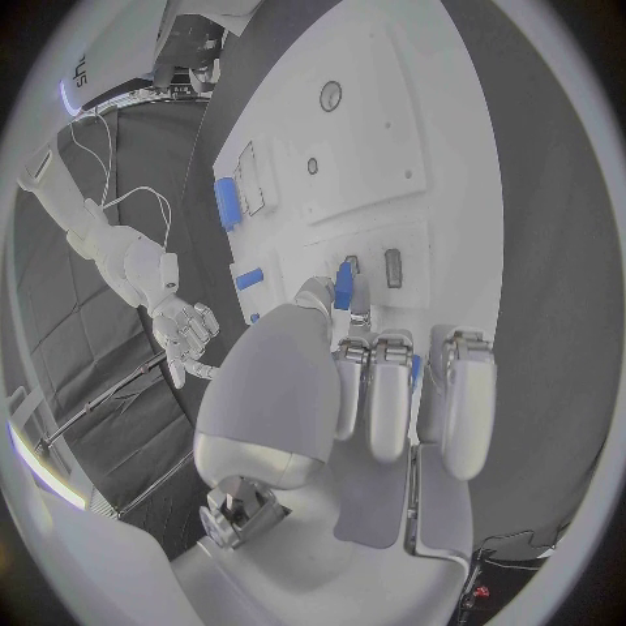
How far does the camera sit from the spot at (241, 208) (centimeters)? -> 24.0 centimeters.
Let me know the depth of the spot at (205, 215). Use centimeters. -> 38.4 centimeters.
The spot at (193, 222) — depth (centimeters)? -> 48.2 centimeters.
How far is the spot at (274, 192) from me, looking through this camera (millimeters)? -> 183 millimeters.
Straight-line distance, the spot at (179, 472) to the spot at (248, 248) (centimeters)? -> 116.4 centimeters.
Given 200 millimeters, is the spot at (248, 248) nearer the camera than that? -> No.
